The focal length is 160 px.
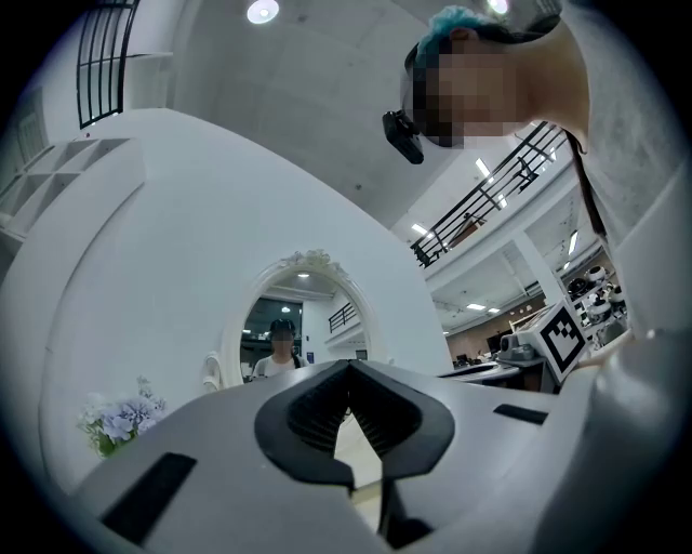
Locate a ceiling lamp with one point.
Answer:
(262, 10)

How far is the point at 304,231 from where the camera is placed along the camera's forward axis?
0.784 metres

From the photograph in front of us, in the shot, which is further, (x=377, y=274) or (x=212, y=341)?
(x=377, y=274)

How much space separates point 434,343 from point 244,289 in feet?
2.970

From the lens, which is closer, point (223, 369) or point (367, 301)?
point (223, 369)

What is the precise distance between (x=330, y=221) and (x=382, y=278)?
456 mm

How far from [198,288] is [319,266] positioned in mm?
438

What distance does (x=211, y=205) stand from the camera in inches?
23.11

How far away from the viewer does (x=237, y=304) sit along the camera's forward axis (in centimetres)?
44.4

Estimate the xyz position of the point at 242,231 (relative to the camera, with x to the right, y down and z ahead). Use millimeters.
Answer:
(-433, -199, 604)

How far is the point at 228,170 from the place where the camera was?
30.25 inches

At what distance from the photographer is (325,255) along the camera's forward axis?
0.664 metres

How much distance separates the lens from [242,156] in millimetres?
924

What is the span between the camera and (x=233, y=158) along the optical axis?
0.856 m

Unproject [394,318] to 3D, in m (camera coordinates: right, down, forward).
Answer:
(0.223, 0.187, 0.723)

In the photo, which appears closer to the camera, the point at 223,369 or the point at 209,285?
the point at 223,369

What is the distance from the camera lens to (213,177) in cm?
67.7

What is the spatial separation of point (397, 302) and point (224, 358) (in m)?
0.743
